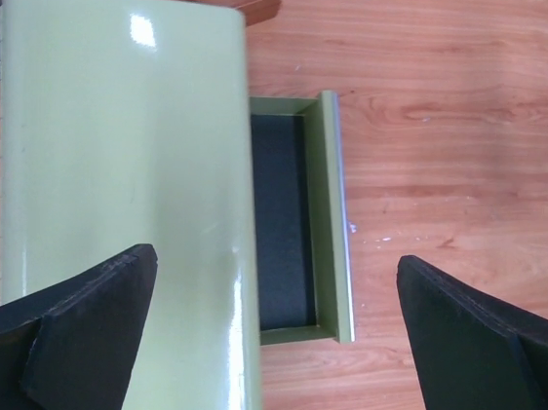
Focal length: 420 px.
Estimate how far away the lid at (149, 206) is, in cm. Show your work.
True size ≈ 14.6 cm
Edges: (0, 211), (252, 203)
Size in pixels = sqrt((252 - 0)^2 + (211 - 203)^2) = 252 px
Distance = focal length * true size / size in pixels = 420 * 14.6 / 252 = 24.3 cm
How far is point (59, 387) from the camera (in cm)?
8.6
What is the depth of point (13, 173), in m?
0.236
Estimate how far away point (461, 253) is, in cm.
49.1
